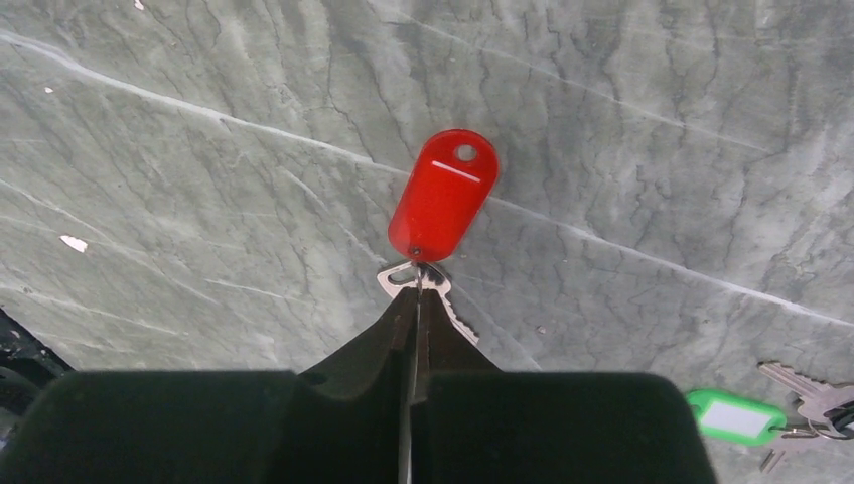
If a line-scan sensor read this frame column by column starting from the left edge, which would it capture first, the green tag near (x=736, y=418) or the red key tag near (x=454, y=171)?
The red key tag

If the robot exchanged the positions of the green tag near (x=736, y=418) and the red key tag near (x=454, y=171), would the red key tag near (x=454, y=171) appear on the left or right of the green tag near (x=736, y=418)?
Right

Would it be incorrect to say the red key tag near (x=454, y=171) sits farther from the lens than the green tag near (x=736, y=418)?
Yes

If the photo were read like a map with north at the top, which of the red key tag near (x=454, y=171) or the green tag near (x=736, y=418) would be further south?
The green tag

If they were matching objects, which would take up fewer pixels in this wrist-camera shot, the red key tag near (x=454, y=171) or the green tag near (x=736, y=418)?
The green tag

